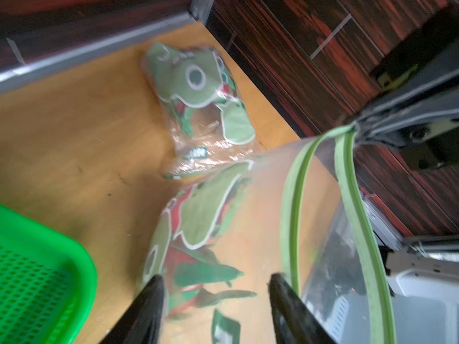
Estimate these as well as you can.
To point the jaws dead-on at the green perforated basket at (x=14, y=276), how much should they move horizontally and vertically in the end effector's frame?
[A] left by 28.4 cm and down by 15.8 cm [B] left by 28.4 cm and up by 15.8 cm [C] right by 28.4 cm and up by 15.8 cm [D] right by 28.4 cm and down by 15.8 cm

A

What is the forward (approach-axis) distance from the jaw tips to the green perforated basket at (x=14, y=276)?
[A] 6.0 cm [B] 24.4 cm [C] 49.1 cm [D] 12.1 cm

D

